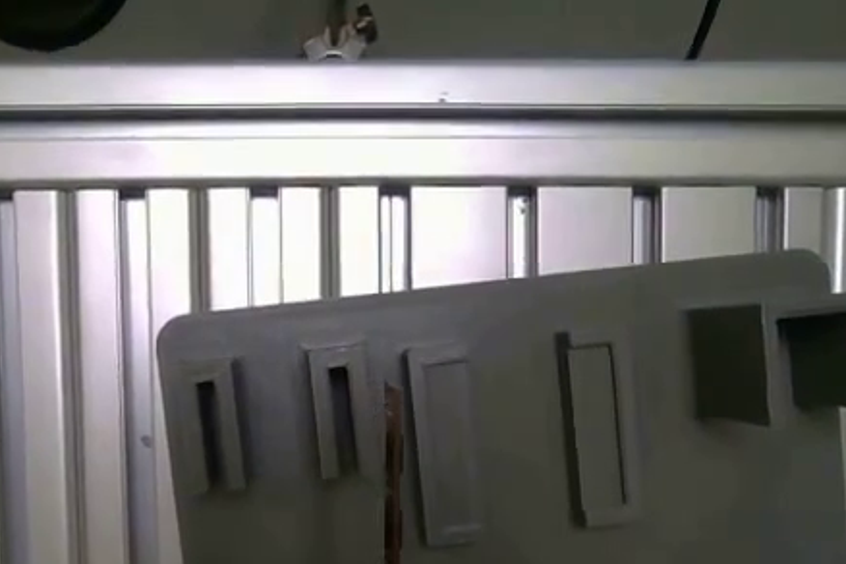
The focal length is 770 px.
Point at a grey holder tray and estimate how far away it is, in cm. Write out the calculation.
Position in the image: (624, 493)
Opposite edges: (184, 557), (842, 506)
Size in pixels = sqrt((842 - 184)^2 + (557 - 506)^2) = 660 px
True size: about 20.5 cm
Distance from the camera = focal length * true size / size in pixels = 770 * 20.5 / 660 = 23.9 cm
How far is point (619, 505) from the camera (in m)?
0.23
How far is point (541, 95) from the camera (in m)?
0.23
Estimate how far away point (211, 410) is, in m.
0.21
